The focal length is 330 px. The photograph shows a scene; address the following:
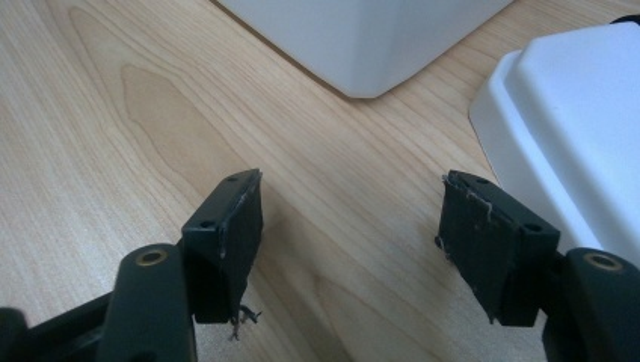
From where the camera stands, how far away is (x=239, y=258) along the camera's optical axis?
7.4 cm

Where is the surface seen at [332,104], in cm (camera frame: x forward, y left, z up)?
(13.5, -0.5, 3.1)

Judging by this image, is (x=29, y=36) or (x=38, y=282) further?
(x=29, y=36)

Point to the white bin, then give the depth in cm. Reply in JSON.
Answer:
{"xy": [363, 46], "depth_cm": 10.7}

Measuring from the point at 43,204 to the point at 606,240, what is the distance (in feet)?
0.570

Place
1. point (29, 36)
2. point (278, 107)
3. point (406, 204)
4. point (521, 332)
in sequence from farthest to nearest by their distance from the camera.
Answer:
point (29, 36), point (278, 107), point (406, 204), point (521, 332)

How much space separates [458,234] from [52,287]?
12.0 cm

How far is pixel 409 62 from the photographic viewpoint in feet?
0.408

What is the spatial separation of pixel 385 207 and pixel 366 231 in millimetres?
11

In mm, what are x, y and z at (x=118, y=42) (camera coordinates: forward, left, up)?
(155, 96, 66)

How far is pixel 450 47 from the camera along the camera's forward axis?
5.72 inches

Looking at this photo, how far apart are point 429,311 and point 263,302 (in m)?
0.049

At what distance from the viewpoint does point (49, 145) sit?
126 mm

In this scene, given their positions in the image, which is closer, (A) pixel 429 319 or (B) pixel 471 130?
(A) pixel 429 319

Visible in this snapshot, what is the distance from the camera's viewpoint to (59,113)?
134 mm

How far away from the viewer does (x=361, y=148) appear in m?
0.125

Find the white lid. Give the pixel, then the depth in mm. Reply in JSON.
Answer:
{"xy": [574, 113], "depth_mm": 97}

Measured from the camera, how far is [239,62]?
14.8cm

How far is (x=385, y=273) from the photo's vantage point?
101 millimetres
